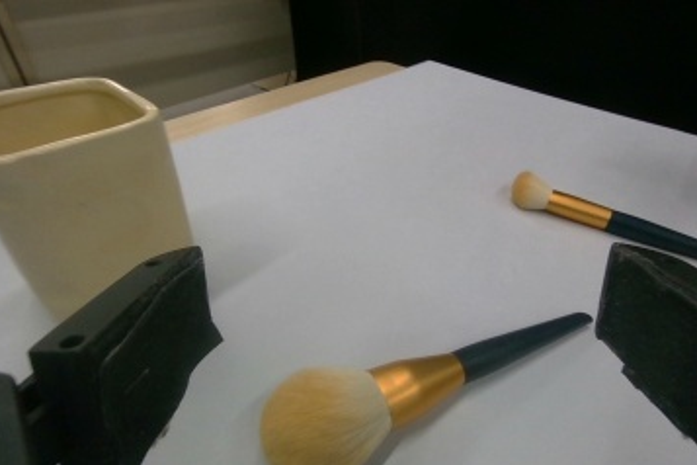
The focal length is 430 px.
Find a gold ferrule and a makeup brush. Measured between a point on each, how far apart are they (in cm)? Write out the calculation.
Gold ferrule: at (416, 381), depth ≈ 19.7 cm
Makeup brush: at (535, 196), depth ≈ 33.7 cm
Gap in the image plane ≈ 15.0 cm
Depth gap = 33.7 - 19.7 = 14.0 cm
Total distance = √(gap in the image plane² + depth gap²) = √(15.0² + 14.0²) = 20.5 cm
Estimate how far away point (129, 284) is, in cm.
7.5
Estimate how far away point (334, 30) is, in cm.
142.2
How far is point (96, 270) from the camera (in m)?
0.213
